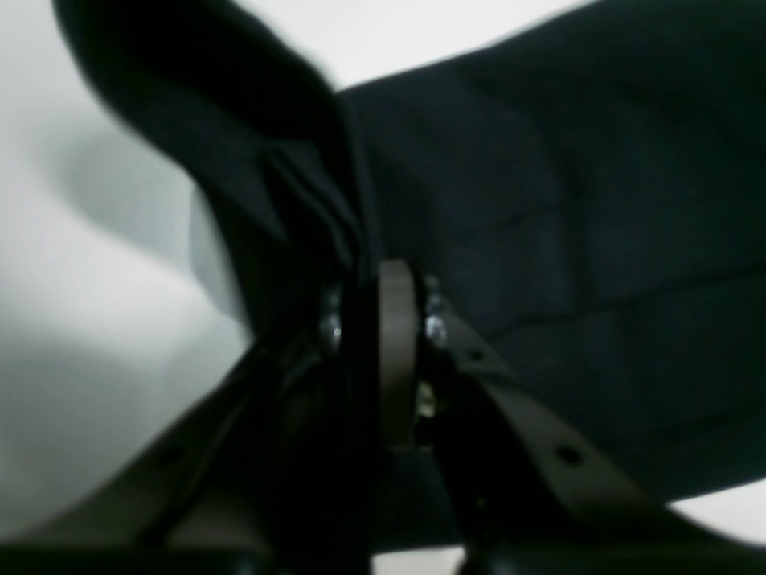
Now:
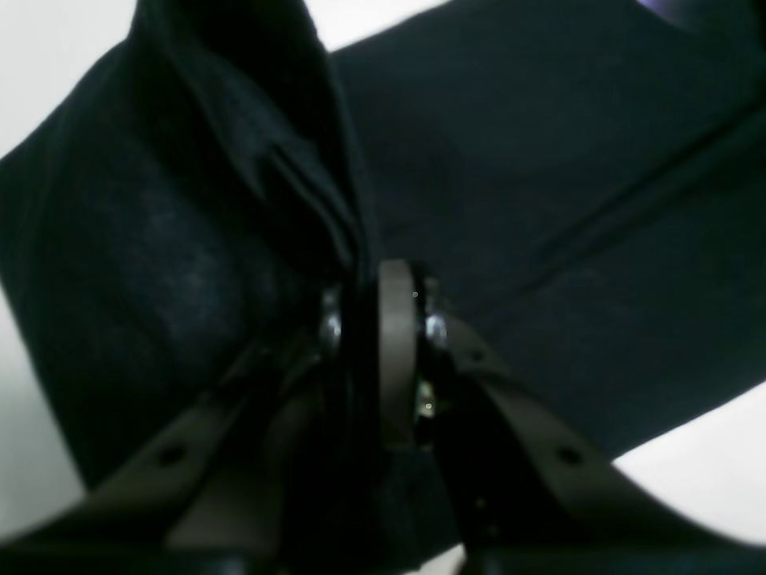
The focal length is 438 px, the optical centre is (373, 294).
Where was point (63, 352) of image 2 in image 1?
[398, 216]
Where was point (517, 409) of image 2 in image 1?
on the gripper
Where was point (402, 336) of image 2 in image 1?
moved
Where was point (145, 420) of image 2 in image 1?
[470, 290]
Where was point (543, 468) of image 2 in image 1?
on the gripper
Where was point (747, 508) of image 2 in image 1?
out of view
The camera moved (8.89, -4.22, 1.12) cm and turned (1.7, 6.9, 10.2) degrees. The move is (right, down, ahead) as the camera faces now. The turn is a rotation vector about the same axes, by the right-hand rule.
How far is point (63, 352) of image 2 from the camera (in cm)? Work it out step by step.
Same point in image 1: (398, 216)
Lens distortion: small
With the camera's turn undone = (398, 216) rotated by (-1.7, -6.9, -10.2) degrees = (332, 231)
Shift in x = 332 − 63 = 269 px
Pixels from centre = 332 − 373 = -41 px
Depth = (focal length × move right − pixels from centre × move ahead) / shift = (438 × 8.89 − (-41) × 1.12) / 269 = (3893.82 − (-45.92)) / 269 = 3939.74 / 269 = 14.6 cm
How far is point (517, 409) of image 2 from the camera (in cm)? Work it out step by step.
Same point in image 1: it moves with the camera, so can't triangulate
Depth by eye ≈ 6.9 cm
